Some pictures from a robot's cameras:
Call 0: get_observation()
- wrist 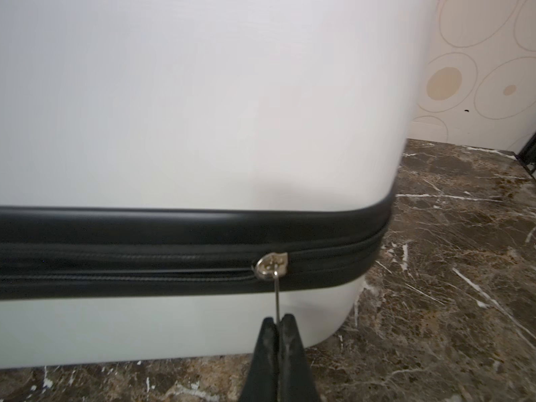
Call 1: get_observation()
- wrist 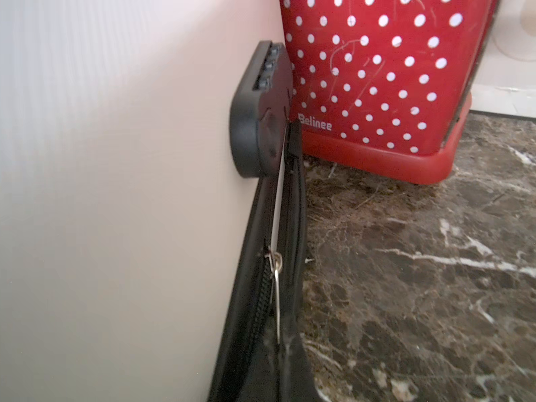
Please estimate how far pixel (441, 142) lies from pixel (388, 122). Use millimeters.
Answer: 50 millimetres
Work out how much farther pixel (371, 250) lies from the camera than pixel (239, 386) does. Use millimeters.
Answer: 129 millimetres
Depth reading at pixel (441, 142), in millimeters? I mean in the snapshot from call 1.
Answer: 196 millimetres
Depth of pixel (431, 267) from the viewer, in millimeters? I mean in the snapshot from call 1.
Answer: 189 millimetres
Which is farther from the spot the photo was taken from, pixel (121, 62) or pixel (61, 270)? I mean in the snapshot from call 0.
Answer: Pixel (61, 270)
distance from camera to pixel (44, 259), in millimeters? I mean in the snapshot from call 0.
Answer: 90 millimetres
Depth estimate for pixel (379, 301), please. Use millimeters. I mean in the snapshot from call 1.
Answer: 185 millimetres
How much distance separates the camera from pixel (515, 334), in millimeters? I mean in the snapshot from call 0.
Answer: 212 millimetres
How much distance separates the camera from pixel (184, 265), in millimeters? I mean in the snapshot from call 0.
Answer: 99 millimetres
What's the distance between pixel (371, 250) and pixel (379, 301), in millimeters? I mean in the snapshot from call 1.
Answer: 43 millimetres
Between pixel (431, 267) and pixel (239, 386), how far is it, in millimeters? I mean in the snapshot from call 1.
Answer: 187 millimetres
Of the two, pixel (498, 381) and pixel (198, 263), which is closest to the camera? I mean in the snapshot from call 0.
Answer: Pixel (198, 263)
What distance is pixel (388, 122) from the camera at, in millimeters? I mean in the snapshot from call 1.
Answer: 202 millimetres
